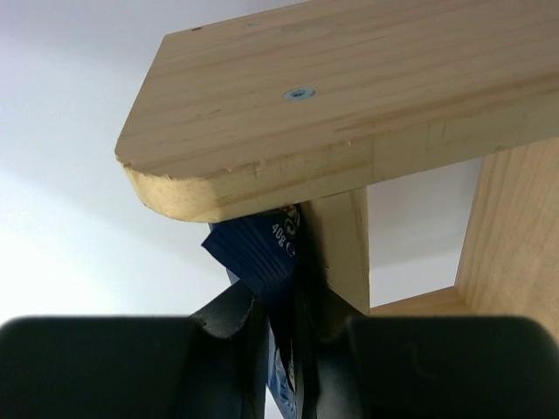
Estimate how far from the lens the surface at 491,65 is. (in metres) approx. 0.096 m
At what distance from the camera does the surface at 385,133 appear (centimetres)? approx. 8.0 cm
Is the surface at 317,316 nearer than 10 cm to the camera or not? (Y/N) Y
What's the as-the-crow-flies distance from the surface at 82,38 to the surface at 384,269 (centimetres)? approx. 50.7 cm
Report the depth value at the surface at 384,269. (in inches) approx. 22.3 in
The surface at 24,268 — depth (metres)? approx. 0.472 m
